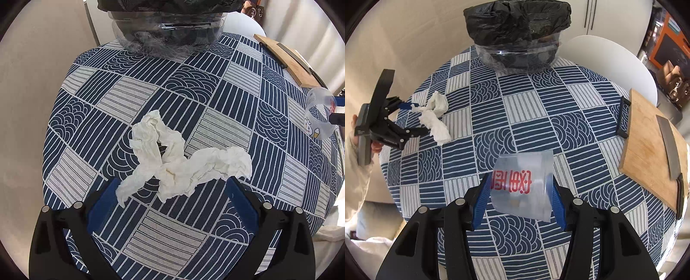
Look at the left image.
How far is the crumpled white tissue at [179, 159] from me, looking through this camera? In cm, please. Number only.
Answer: 11.7
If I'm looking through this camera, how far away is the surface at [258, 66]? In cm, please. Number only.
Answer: 22.6
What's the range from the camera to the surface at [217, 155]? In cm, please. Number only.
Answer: 11.4
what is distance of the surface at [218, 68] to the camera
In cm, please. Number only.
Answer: 21.0
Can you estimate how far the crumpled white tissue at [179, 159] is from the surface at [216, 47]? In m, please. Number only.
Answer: 0.279
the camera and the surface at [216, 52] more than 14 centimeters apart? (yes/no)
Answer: Yes.
